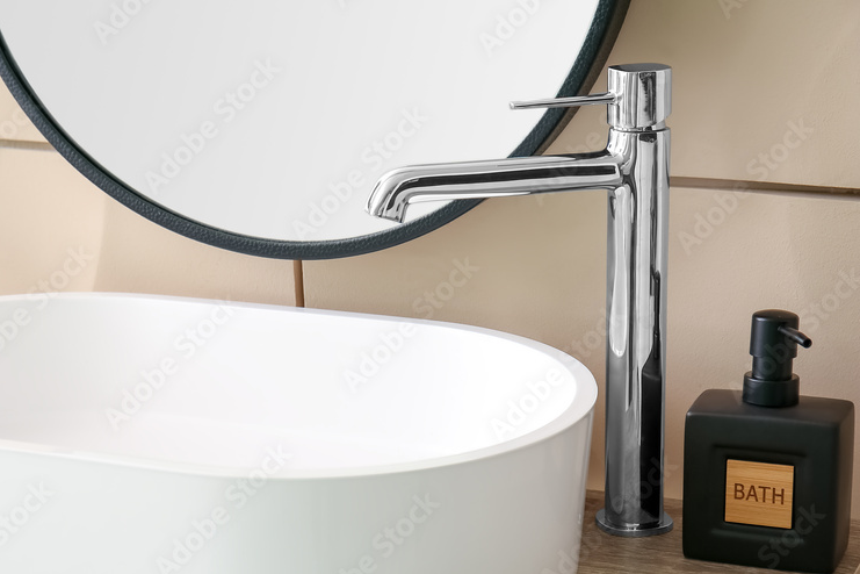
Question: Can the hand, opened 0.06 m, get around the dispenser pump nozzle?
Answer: Yes

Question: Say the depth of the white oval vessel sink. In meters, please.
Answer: 1.083 m

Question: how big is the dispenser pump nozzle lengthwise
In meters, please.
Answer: 0.062 m

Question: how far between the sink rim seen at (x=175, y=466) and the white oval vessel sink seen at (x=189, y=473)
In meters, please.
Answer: 0.012 m

